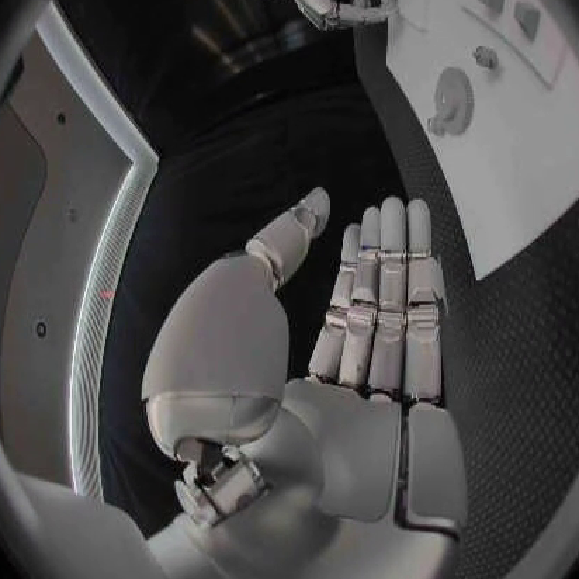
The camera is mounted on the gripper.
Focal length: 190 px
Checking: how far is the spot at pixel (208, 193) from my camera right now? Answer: 1.07 metres.
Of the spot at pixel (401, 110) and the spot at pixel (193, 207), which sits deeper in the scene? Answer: The spot at pixel (193, 207).
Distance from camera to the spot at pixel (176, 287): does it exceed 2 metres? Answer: No.
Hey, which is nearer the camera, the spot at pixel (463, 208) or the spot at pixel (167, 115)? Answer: The spot at pixel (463, 208).
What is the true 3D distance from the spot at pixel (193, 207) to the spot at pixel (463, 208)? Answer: 1.29 metres.
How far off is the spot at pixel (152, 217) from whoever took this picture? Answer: 1.27 metres.
